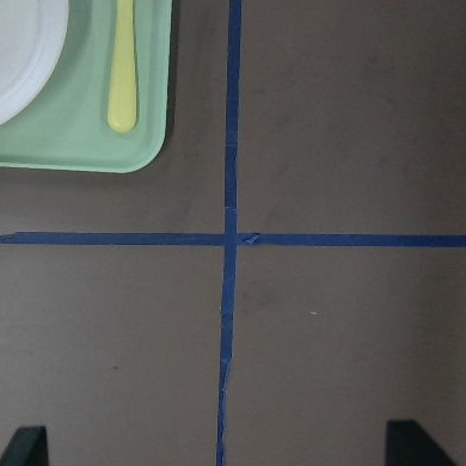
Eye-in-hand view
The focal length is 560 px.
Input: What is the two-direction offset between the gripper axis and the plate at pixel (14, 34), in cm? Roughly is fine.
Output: The alignment correction needed for the plate at pixel (14, 34) in gripper coordinates is 14 cm to the left and 19 cm up.
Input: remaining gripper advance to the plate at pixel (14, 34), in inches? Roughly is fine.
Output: Depth-wise, along the approach, the plate at pixel (14, 34) lies in front of the fingers by 11 in.
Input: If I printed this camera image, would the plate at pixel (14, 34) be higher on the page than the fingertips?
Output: Yes.
